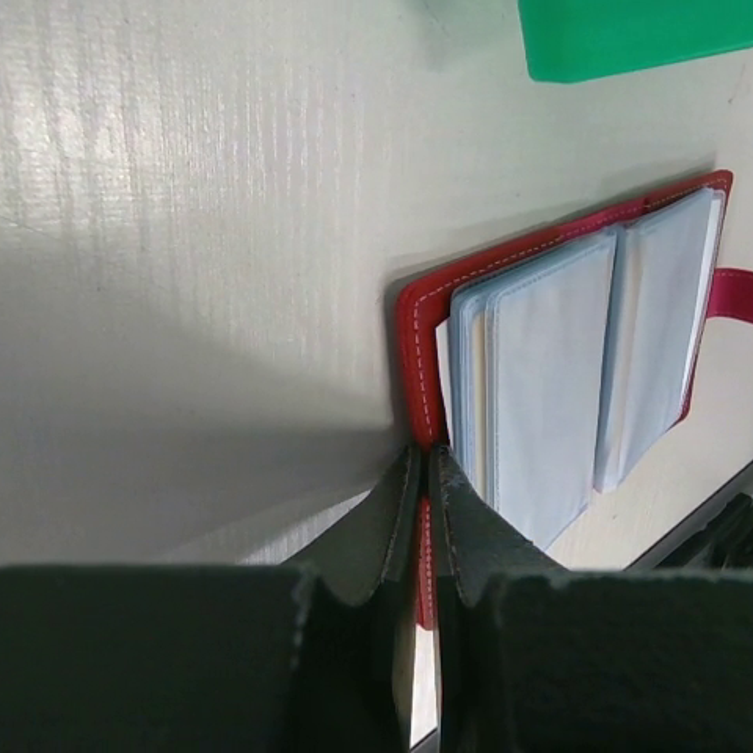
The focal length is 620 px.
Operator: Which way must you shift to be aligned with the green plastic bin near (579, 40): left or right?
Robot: right
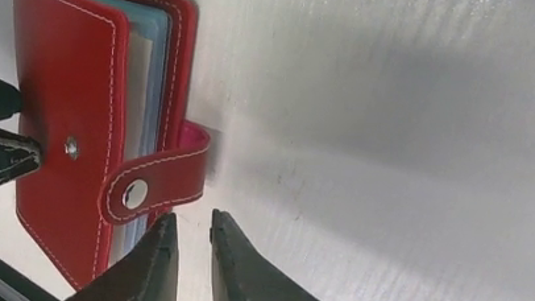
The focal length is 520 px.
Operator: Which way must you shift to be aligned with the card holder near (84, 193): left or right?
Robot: left
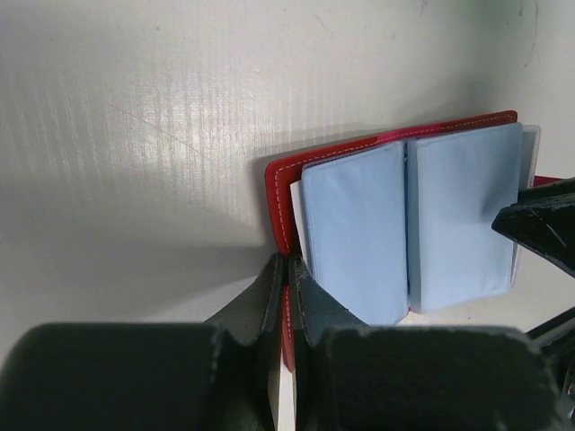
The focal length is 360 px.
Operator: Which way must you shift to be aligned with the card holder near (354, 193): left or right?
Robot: right
